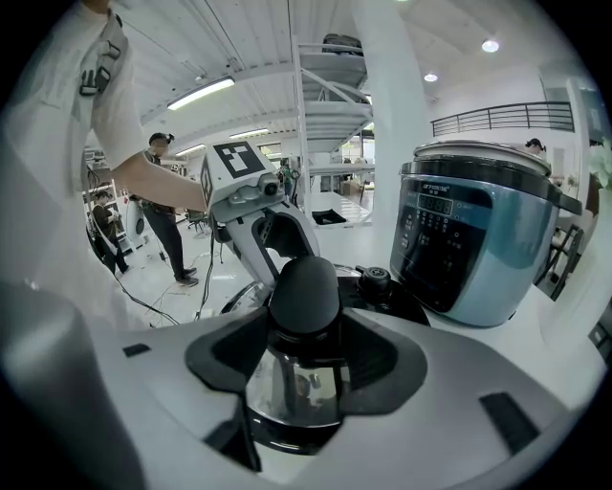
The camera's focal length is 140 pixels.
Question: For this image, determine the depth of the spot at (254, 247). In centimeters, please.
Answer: 15.3

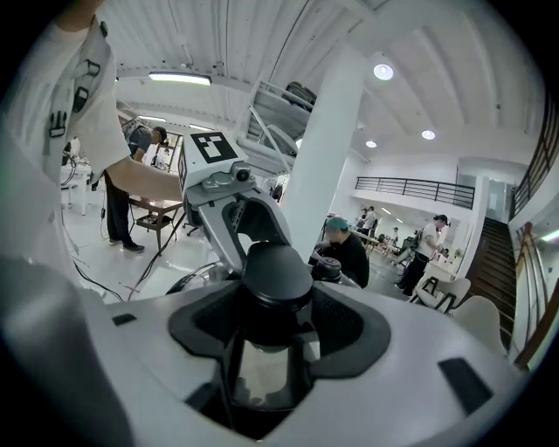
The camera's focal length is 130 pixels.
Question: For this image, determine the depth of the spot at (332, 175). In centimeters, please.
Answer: 73.5

